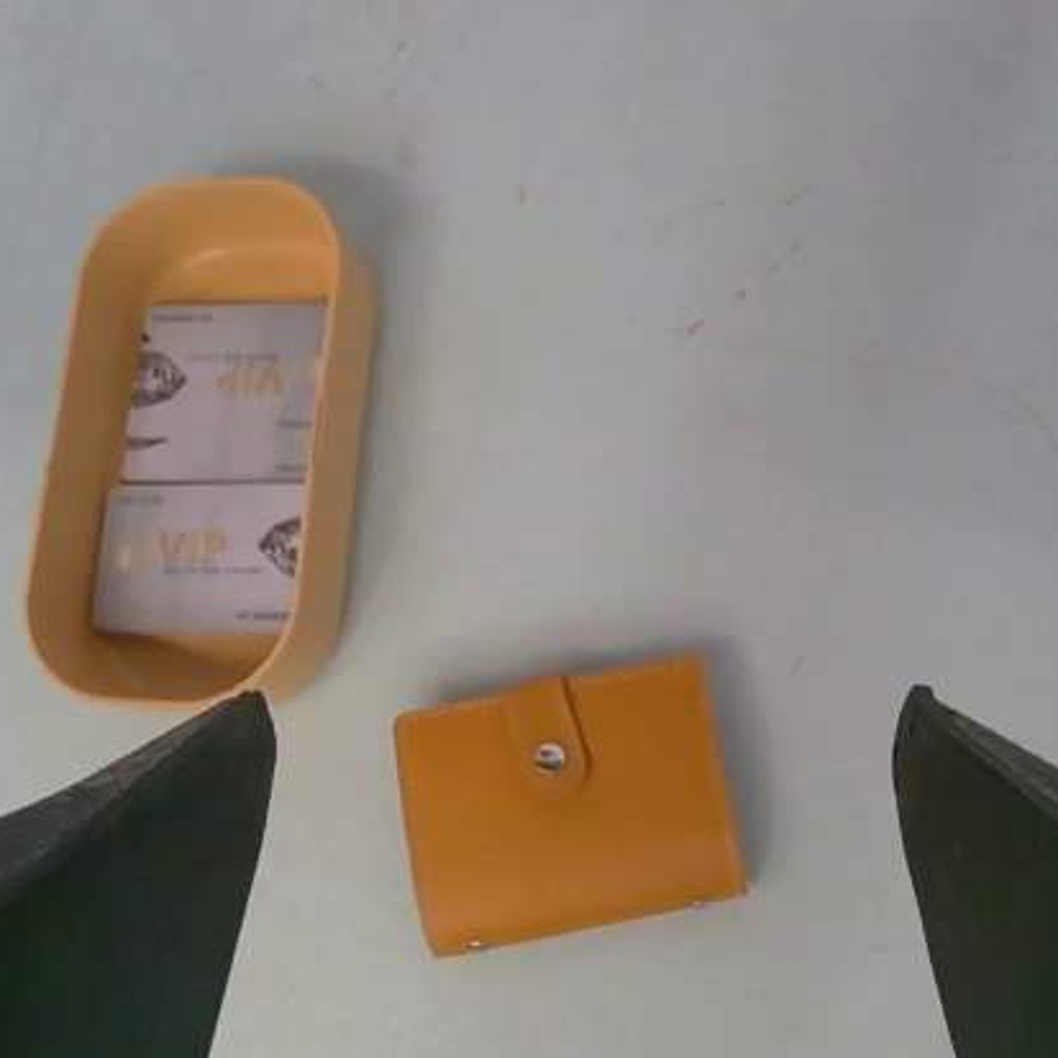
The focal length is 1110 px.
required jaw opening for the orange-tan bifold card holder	10.1 centimetres.
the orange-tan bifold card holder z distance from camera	34.4 centimetres.
